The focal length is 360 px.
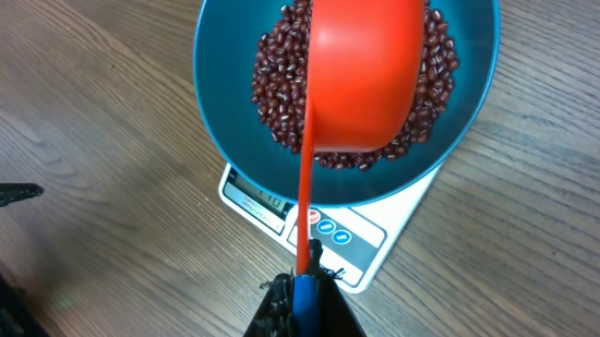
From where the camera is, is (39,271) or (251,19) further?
(39,271)

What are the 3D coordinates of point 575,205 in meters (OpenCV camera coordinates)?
(0.179, 0.024, 0.221)

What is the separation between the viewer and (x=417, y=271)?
0.865 ft

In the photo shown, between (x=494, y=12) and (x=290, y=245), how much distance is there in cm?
21.4

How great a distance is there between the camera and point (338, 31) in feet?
0.325

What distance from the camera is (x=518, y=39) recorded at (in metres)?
0.230

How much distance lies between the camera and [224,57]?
230 mm

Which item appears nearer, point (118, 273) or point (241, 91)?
point (241, 91)

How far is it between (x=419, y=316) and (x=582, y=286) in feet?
0.355

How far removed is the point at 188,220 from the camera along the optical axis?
0.354 meters

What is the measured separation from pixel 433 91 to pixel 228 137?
0.126 meters

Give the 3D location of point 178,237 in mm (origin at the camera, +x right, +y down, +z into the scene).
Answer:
(-121, 69, 360)

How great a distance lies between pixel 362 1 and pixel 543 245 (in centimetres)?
21.8

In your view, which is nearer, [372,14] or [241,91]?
[372,14]

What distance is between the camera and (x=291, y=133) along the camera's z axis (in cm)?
23.9

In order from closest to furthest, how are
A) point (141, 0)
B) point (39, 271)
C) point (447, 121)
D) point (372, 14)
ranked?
point (372, 14) → point (447, 121) → point (141, 0) → point (39, 271)

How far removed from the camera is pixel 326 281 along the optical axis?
3.36 inches

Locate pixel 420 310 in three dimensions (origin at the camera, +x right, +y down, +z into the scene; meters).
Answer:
(0.091, 0.107, 0.264)

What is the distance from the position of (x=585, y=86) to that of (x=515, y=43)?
0.051 m

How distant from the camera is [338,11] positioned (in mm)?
100

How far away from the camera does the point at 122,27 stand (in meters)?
0.382

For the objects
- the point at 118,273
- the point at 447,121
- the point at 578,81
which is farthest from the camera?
the point at 118,273

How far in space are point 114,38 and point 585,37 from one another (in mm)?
425
